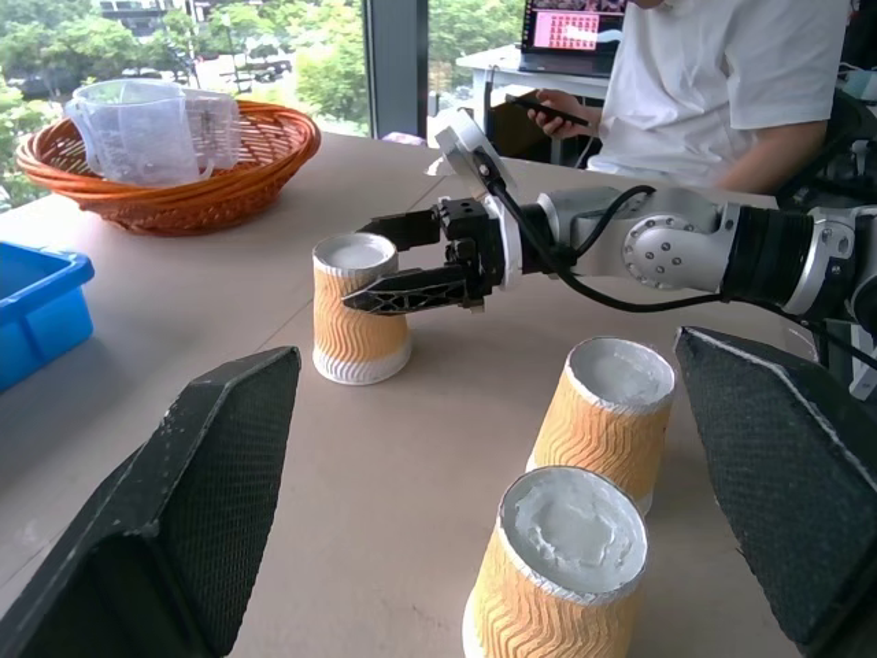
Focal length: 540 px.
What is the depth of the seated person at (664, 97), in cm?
86.0
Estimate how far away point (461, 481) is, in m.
0.300
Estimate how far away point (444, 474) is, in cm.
30.5
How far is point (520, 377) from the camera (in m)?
0.370
